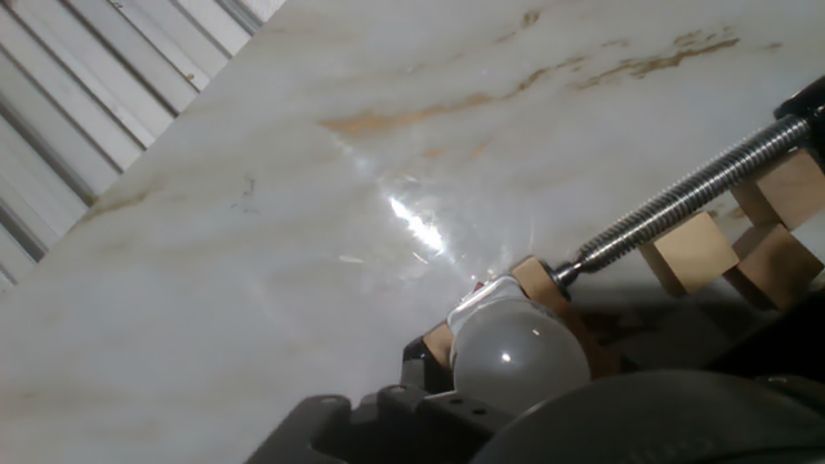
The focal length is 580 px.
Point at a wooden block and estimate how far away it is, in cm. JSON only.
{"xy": [689, 257], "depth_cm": 28.2}
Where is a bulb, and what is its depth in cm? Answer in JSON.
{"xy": [520, 362], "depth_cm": 18.9}
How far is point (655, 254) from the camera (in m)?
0.29
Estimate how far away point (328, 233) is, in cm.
32.6
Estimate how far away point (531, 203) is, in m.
0.32
